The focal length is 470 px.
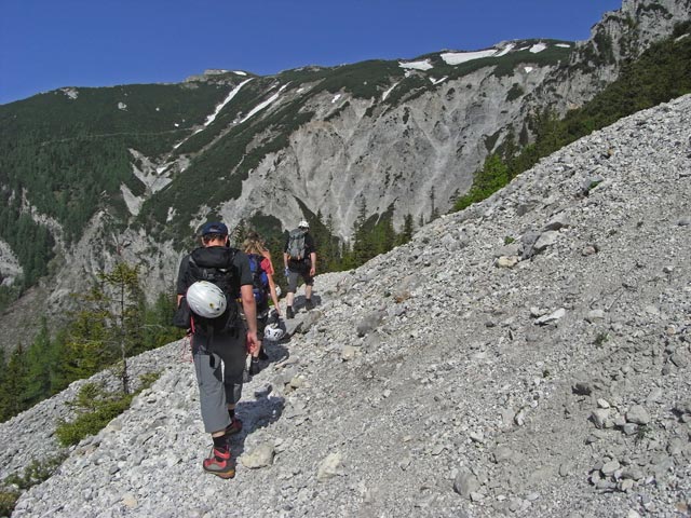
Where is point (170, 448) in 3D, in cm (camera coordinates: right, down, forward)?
(-288, 311, 767)

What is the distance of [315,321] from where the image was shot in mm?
11820

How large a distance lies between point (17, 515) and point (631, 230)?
1175cm

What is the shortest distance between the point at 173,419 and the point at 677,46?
78.6 metres

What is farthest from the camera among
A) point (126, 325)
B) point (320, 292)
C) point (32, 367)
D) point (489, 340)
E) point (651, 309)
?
point (32, 367)

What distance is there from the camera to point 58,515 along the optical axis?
6.91 m

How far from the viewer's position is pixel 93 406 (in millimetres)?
13609

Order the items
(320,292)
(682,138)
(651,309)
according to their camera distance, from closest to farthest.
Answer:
(651,309), (682,138), (320,292)

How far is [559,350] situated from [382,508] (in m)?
3.30

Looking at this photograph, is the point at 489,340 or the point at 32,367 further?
the point at 32,367

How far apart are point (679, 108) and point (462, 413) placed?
1216 cm

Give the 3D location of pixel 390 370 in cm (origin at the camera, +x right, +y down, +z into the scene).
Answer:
(79, 197, 822)

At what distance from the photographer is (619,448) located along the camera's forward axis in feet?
15.7

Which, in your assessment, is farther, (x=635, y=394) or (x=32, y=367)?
(x=32, y=367)

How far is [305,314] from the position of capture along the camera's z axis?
40.0ft

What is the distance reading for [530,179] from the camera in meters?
14.2

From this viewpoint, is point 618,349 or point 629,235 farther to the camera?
point 629,235

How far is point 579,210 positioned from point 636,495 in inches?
291

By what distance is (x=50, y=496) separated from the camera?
7633 mm

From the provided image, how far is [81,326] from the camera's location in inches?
1188

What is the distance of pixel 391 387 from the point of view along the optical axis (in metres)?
7.65

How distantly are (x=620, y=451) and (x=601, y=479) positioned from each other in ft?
1.38

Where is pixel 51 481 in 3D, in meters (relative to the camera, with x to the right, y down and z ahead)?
(-5.12, 3.88, 8.12)
